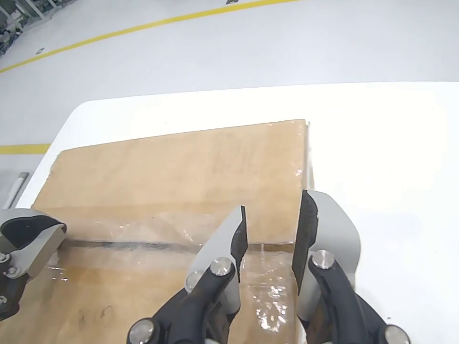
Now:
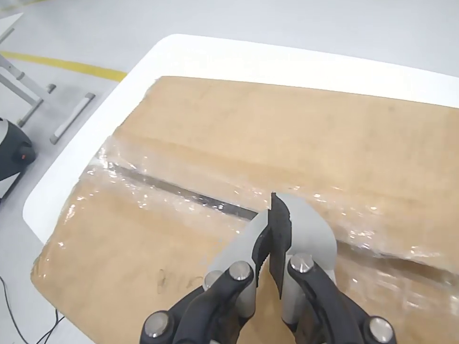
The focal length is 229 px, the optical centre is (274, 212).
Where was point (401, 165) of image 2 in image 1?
[238, 176]
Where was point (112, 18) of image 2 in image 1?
[31, 94]
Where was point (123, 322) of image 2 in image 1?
out of view
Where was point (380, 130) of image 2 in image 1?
[224, 153]
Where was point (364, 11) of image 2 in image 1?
[267, 38]
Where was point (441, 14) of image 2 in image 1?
[332, 25]
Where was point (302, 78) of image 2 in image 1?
[203, 117]
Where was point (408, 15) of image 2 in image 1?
[305, 33]
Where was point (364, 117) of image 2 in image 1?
[212, 147]
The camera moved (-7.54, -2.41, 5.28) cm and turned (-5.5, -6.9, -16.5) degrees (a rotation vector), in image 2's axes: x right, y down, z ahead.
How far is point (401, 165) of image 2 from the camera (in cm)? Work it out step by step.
Match in image 1: (238, 176)
Lens distortion: too large to triangulate
Estimated depth: about 13.9 cm
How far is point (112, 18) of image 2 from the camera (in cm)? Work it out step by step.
Match in image 1: (31, 94)
Lens distortion: too large to triangulate
Estimated depth: about 213.6 cm
